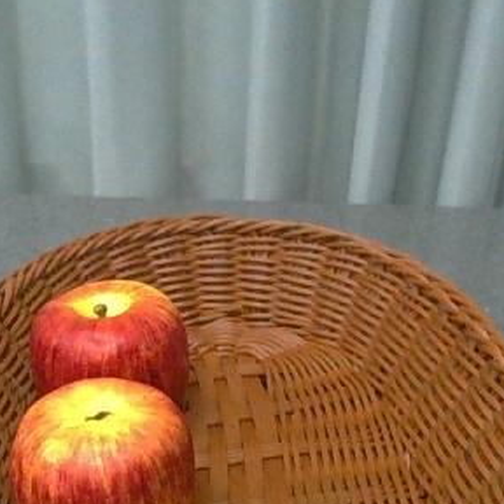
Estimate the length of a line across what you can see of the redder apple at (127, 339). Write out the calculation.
True size ~ 6.8 cm
Edges: (30, 333), (187, 344)
Size in pixels = sqrt((187 - 30)**2 + (344 - 333)**2) = 157 px
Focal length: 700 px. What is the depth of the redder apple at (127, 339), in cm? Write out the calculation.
Distance from the camera = focal length * true size / size in pixels = 700 * 6.8 / 157 = 30.3 cm
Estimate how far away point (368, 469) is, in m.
0.311
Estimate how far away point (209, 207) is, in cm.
64.7
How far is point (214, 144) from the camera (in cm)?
66.4
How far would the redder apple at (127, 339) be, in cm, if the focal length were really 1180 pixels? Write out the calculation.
Distance from the camera = focal length * true size / size in pixels = 1180 * 6.8 / 157 = 51.1 cm
